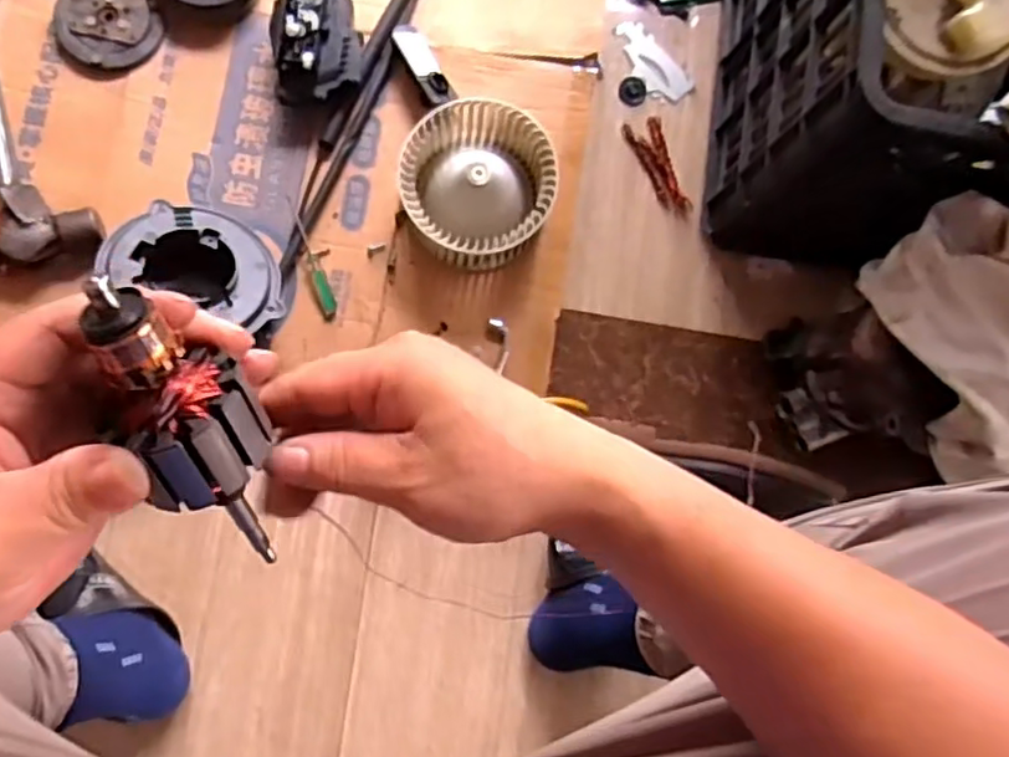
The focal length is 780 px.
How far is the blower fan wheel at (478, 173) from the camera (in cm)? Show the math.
Opposite edges: (476, 97), (476, 271)
Actual span parallel to the image plane ≈ 16.6 cm
Apparent span = 271 - 97 = 174 px
Distance = focal length * actual span / apparent span = 780 * 16.6 / 174 = 74.4 cm
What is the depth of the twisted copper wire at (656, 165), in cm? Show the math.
Opposite edges: (648, 117), (684, 215)
Actual span parallel to the image plane ≈ 11.0 cm
Apparent span = sqrt((684 - 648)^2 + (215 - 117)^2) = 104 px
Distance = focal length * actual span / apparent span = 780 * 11.0 / 104 = 82.5 cm
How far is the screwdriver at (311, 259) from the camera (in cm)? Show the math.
Opposite edges: (294, 215), (334, 320)
Actual span parallel to the image plane ≈ 11.0 cm
Apparent span = sqrt((334 - 294)^2 + (320 - 215)^2) = 112 px
Distance = focal length * actual span / apparent span = 780 * 11.0 / 112 = 76.6 cm
